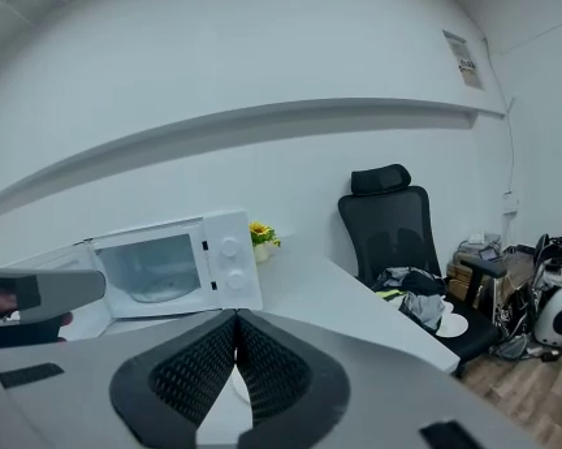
### Determine the distance from the point at (277, 94) to the point at (411, 280). Measure in meters.
1.064 metres

### How much distance lies between the point at (138, 145) and the point at (303, 189), point to point? Measure in meters.
1.044 metres

### Is the distance from the camera to the point at (411, 280) greater than the distance to the point at (277, 94)? Write 1 for yes and 0 for no.
0

